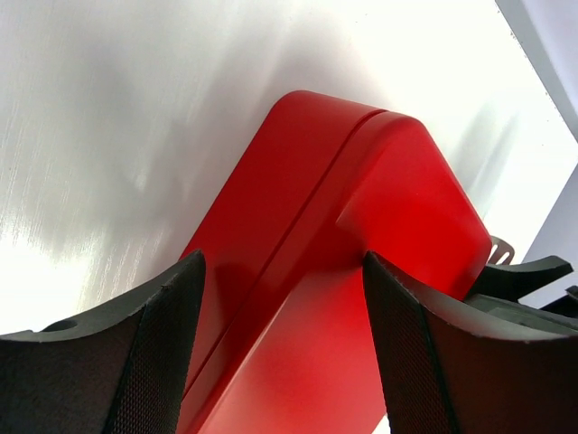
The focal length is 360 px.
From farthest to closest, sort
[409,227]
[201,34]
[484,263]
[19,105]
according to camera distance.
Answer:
1. [484,263]
2. [409,227]
3. [201,34]
4. [19,105]

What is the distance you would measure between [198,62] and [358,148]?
0.071m

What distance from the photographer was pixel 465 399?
64 millimetres

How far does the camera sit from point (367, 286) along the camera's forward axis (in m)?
0.136

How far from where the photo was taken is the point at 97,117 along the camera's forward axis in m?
0.125

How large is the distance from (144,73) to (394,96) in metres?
0.149

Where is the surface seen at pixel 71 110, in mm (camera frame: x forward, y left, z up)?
(119, 74, 37)

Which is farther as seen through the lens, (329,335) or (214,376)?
(329,335)

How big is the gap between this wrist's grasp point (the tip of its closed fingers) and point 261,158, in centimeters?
4.6

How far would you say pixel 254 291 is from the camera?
128 millimetres

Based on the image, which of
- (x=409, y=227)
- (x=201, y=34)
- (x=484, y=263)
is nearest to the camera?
(x=201, y=34)

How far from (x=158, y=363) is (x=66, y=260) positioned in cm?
7.2

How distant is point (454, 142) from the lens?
0.929 ft

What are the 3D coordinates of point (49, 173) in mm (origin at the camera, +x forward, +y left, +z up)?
(122, 84, 16)

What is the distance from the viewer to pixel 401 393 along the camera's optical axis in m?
0.097

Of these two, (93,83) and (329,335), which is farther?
(329,335)

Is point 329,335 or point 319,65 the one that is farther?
point 319,65

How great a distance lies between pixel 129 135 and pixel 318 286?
0.299ft

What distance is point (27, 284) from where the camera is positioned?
133 millimetres

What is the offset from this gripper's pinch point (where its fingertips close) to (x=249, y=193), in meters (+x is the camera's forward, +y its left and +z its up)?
(0.002, 0.014, 0.029)

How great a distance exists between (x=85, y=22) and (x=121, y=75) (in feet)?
0.060

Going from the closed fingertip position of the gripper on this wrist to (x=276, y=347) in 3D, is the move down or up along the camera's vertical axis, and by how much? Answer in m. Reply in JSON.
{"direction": "down", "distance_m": 0.030}

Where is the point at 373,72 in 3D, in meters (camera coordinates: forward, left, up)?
(0.198, -0.047, 0.082)

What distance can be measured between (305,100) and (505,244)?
35.3 cm

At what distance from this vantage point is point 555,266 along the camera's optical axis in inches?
11.44

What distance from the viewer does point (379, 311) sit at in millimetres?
119

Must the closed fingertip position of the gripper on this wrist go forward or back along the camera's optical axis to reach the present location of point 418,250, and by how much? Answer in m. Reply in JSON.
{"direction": "forward", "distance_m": 0.019}
